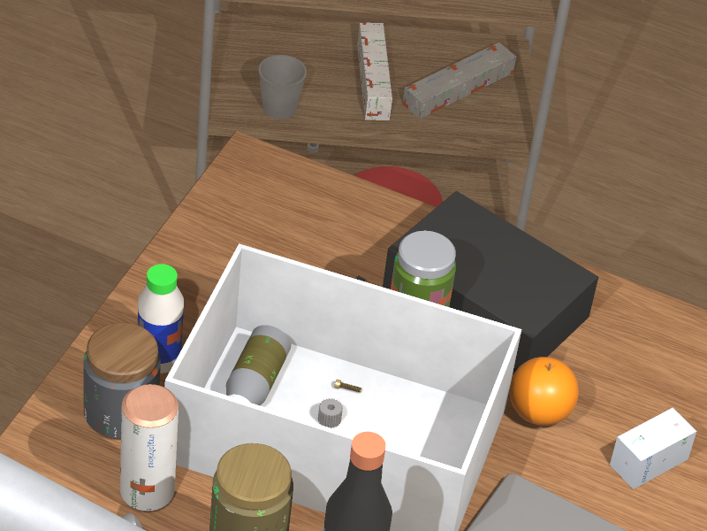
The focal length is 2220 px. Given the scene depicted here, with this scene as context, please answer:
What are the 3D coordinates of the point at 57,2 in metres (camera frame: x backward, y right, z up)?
(-4.041, -0.541, 0.479)

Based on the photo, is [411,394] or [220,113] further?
[220,113]

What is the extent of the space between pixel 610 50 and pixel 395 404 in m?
1.938

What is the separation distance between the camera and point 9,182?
370.2 centimetres

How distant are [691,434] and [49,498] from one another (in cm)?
79.4

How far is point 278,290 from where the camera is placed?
226.8cm

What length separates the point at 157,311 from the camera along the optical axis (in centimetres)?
221.4

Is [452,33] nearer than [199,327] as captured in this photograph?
No

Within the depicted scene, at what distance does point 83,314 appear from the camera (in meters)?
3.508

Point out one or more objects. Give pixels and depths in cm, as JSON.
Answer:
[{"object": "jar", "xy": [116, 373], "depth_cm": 214.1}, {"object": "bottle", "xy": [258, 365], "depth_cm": 223.5}]

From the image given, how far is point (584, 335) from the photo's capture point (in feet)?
7.765

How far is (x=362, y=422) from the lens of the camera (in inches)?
88.60

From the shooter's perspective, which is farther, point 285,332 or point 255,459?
point 285,332

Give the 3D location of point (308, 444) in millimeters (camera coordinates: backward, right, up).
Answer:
(-2107, -42, -170)

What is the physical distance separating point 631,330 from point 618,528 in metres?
0.282

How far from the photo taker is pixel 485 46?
3622 millimetres

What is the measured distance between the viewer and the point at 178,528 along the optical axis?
2.140 meters

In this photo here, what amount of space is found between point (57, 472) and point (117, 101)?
1.765 meters
